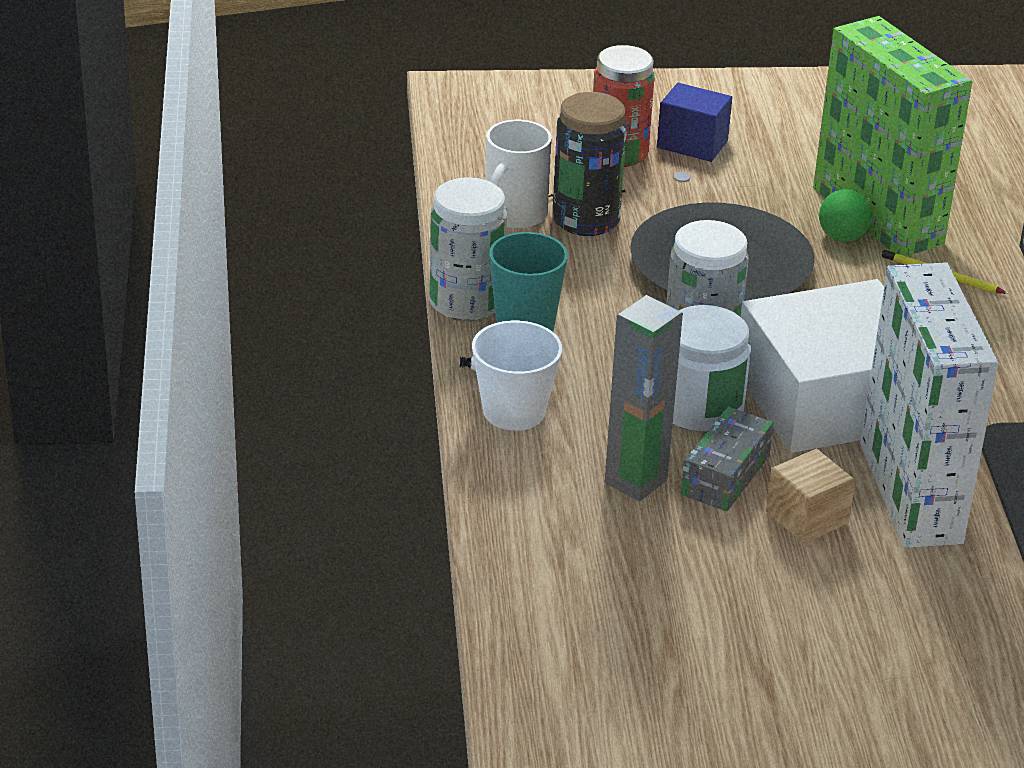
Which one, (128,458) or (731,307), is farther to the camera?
(128,458)

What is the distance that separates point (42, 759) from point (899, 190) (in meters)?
1.361

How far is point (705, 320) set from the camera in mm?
2264

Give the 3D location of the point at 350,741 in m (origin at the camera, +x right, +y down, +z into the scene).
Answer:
(-0.213, 0.473, 3.116)

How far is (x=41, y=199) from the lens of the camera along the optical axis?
333.6 centimetres

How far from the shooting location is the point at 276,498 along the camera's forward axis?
138.31 inches

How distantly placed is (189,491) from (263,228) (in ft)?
7.098

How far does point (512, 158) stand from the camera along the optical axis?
2511 mm

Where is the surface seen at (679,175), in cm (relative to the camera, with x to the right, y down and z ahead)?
(18.9, -23.5, 265.8)

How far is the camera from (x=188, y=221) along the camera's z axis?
6.741 ft

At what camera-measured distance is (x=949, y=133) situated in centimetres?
247.0

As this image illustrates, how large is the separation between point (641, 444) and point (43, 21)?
1372 millimetres

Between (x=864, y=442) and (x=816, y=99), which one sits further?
(x=816, y=99)

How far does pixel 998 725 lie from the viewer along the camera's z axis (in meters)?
1.975

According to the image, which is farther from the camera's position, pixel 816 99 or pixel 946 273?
pixel 816 99

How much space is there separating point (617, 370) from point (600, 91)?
0.581 meters

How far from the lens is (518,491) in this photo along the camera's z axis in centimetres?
220.1
